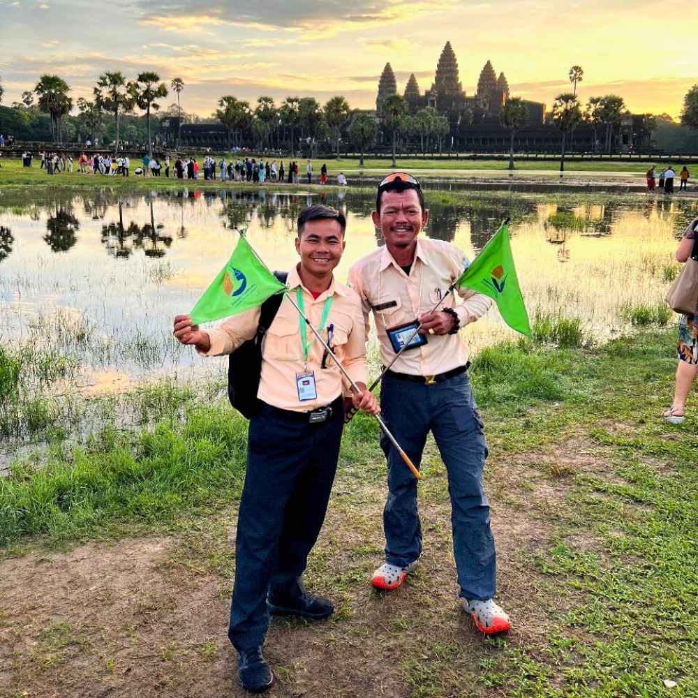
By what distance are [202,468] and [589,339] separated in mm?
6214

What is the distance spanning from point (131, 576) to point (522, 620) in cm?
210

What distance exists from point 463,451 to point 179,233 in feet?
59.3

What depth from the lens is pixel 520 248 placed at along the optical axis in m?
18.0

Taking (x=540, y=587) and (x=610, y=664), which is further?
(x=540, y=587)

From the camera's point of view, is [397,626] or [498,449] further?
[498,449]

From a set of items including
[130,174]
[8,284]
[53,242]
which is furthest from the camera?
[130,174]

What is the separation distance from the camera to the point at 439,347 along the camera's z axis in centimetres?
346

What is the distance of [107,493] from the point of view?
476 cm

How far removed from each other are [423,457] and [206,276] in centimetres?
947

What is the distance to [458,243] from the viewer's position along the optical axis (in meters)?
18.7

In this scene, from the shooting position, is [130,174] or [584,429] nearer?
[584,429]

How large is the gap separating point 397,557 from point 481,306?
4.68ft

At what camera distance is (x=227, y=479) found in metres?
5.04

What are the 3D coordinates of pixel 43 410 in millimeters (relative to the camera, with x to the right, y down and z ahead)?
(-2920, 591, 6680)

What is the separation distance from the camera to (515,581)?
382cm

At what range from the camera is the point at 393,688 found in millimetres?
3033

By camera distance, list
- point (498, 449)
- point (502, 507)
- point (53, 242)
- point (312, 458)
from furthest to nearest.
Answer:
point (53, 242)
point (498, 449)
point (502, 507)
point (312, 458)

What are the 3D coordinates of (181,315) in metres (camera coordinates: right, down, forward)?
(-0.70, -0.14, 2.94)

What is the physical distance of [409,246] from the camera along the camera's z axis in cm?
342

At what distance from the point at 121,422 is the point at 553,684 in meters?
4.74

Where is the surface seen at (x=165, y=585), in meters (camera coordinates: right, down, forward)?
(-0.99, 1.28, 3.78)

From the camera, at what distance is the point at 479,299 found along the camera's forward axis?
3615 mm
